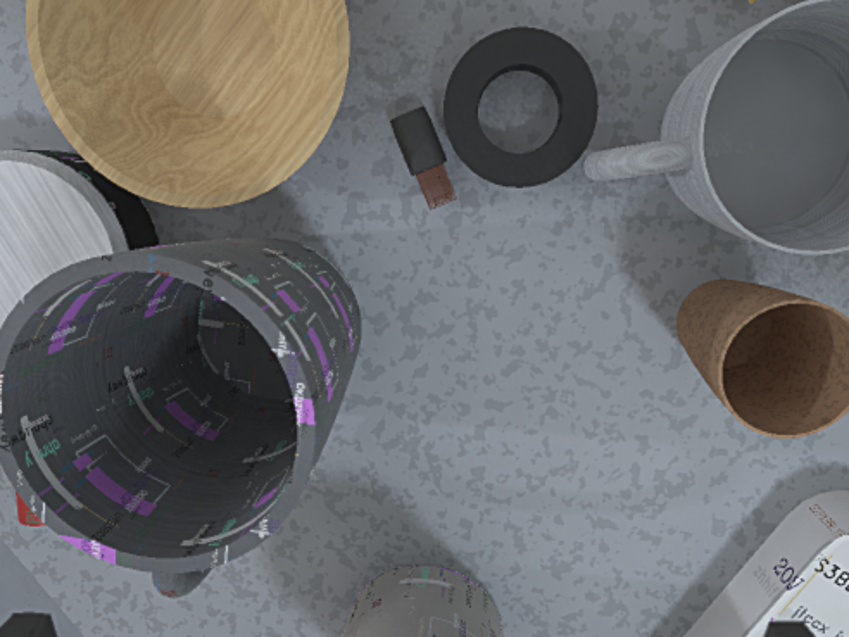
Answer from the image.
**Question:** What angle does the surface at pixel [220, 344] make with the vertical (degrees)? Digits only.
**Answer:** 90

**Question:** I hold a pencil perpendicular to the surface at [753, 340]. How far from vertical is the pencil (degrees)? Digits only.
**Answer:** 1

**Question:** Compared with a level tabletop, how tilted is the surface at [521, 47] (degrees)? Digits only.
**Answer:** 0

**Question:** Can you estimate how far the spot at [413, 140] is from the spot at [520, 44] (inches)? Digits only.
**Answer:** 2.1

